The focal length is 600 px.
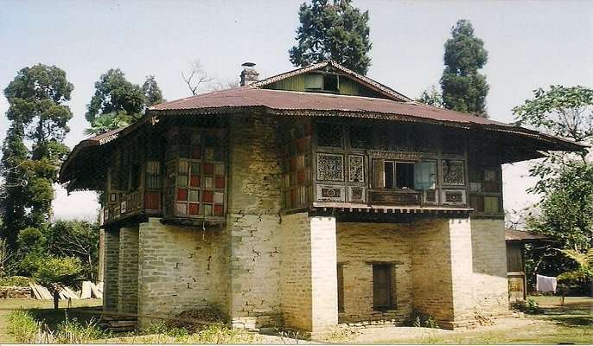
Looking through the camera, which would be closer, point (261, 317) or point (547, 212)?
point (261, 317)

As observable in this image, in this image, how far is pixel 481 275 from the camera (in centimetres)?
1897

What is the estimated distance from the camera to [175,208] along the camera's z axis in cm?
1634

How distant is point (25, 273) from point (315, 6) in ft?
73.4

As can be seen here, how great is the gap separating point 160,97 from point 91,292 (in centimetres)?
1261

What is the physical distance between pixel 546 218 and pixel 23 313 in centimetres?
2365

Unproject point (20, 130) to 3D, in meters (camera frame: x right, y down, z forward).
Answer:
(-16.25, -2.52, 35.16)

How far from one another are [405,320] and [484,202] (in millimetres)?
4576

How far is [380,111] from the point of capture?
624 inches

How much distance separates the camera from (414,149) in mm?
17141

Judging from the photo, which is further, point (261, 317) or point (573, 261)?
point (573, 261)

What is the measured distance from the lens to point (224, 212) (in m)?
17.0

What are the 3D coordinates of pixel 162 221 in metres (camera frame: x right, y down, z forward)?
(-3.75, 1.35, 16.77)

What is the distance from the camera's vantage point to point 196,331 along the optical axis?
616 inches

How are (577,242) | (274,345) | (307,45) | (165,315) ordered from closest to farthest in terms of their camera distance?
(274,345), (165,315), (577,242), (307,45)

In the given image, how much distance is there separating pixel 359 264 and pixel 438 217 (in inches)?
110

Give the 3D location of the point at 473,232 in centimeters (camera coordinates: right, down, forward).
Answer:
(562, 188, 1902)

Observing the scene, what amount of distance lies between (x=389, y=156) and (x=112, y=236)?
1097 centimetres

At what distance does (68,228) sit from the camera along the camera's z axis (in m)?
36.3

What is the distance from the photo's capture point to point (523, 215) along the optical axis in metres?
46.3

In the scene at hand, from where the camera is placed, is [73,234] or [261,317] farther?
[73,234]

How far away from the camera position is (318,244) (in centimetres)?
1552

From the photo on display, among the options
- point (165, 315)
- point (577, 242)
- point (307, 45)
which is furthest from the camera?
point (307, 45)
